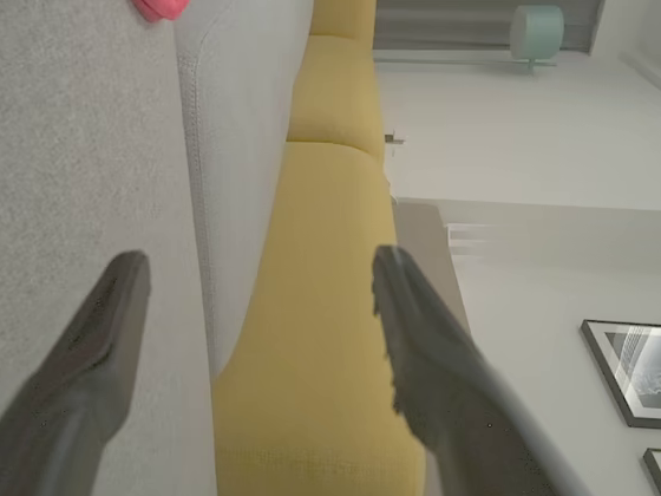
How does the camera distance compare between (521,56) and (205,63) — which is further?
(521,56)

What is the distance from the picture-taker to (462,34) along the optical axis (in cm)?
380.0

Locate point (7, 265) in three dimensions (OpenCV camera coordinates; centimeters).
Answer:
(-10.5, 0.6, 17.7)

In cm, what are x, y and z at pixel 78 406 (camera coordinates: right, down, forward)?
(-3.2, 2.0, 7.1)

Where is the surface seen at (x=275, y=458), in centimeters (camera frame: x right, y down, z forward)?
(-8.6, 32.4, 90.0)

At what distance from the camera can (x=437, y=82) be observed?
3.279m

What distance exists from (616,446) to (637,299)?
2.375 feet

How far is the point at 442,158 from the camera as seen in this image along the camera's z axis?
97.38 inches

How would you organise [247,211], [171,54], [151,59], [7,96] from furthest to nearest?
[247,211] → [171,54] → [151,59] → [7,96]

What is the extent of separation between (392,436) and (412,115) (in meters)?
2.166

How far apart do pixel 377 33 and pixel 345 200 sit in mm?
2631

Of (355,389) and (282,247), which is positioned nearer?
(355,389)

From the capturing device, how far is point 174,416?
38.8cm

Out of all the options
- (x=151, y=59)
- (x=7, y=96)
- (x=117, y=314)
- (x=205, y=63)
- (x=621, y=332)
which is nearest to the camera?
(x=117, y=314)

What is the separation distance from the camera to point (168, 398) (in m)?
0.368

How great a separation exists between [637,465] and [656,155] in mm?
1516

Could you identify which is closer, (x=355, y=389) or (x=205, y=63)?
(x=205, y=63)

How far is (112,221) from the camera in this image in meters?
0.259

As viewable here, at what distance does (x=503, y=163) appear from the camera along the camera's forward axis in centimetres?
245.9

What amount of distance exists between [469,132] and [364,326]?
6.011ft

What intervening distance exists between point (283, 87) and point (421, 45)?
2805mm

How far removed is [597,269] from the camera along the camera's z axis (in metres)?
2.337

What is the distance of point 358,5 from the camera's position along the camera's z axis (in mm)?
2772
